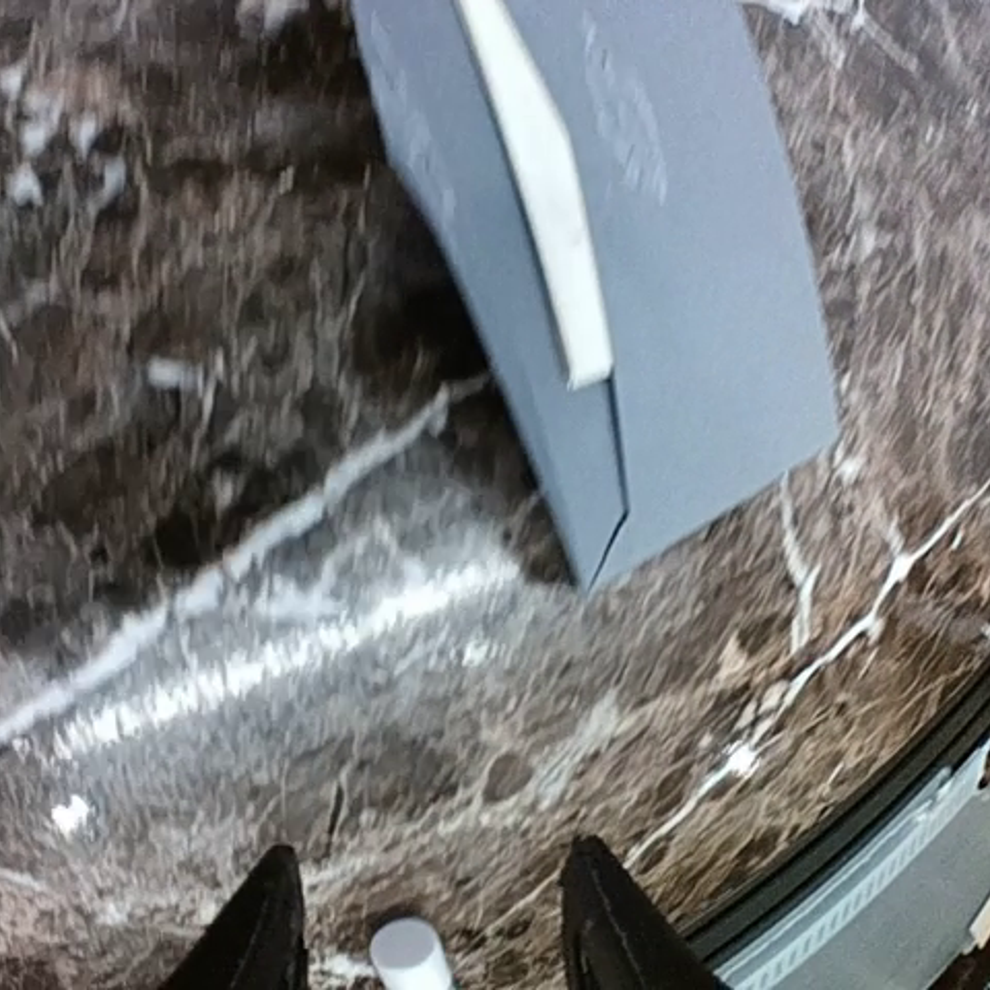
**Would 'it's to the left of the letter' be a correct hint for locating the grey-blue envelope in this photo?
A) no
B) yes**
A

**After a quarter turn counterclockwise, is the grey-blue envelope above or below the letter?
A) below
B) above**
B

